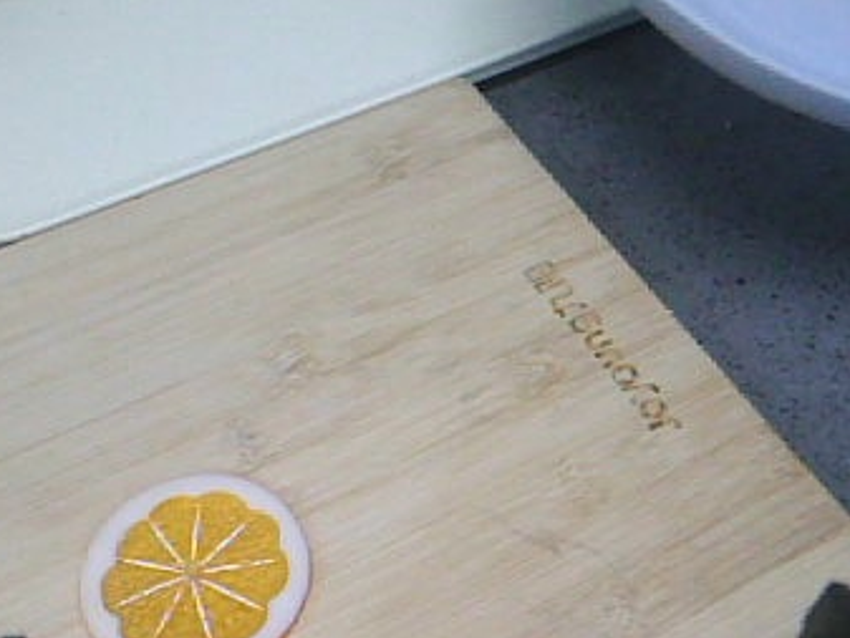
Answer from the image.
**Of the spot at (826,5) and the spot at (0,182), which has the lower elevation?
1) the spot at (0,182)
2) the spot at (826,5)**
1

